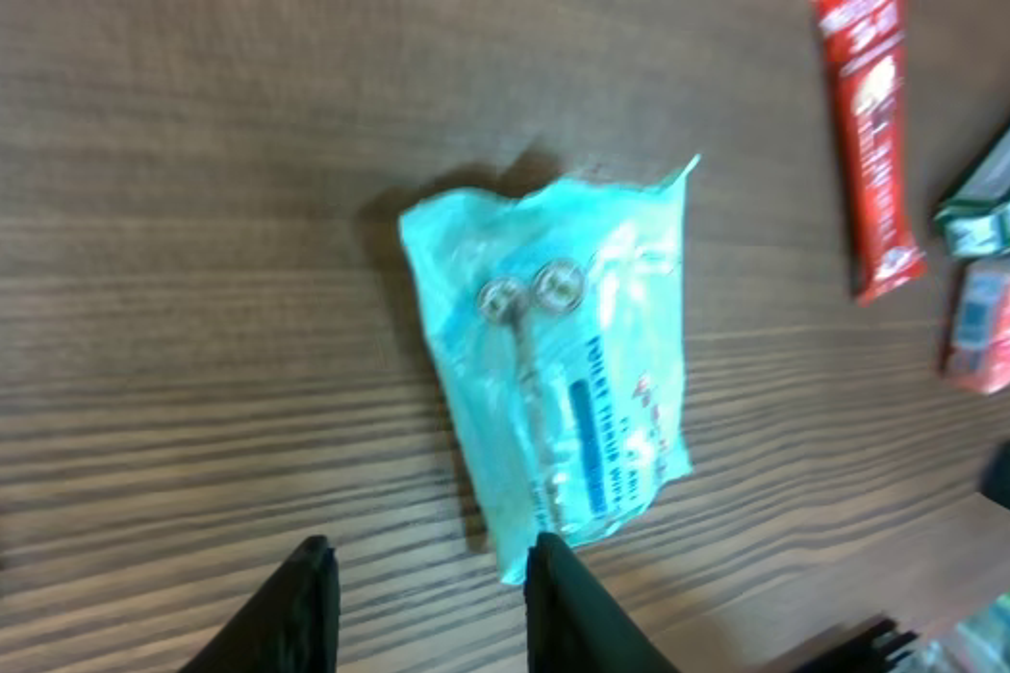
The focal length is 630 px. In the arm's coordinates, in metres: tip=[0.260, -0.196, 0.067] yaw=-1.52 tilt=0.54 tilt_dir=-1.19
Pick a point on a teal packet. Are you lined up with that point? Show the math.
Teal packet: at (547, 270)
Spot straight below the gripper: (278, 394)
Error right in the image ≈ 0.067 m
Error up in the image ≈ 0.033 m
Image right, in the arm's axes = (cos(yaw), sin(yaw)) = (cos(-1.52), sin(-1.52)) = (0.051, -0.999)
Image up, in the arm's axes = (-sin(yaw), cos(yaw)) = (0.999, 0.051)
Move = error right · image right + error up · image up = 0.067 · (0.051, -0.999) + 0.033 · (0.999, 0.051) = (0.036, -0.065) m
Goal = tip + move = (0.260, -0.196) + (0.036, -0.065) = (0.296, -0.261) m
Distance to move = √(0.036² + (-0.065)²) = 0.074 m
Lined up (within 0.02 m)? 0.074 ≥ 0.02, so no
